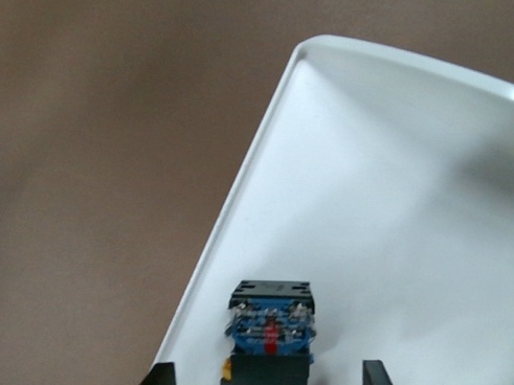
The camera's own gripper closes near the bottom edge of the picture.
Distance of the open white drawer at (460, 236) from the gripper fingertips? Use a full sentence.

The gap from the gripper tips to the open white drawer at (460, 236) is around 107 millimetres.

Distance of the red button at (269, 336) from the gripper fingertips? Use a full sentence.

The gap from the gripper tips to the red button at (269, 336) is around 15 millimetres.

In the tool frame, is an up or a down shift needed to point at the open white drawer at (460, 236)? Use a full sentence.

For pointing at the open white drawer at (460, 236), the required vertical shift in the gripper frame is up.

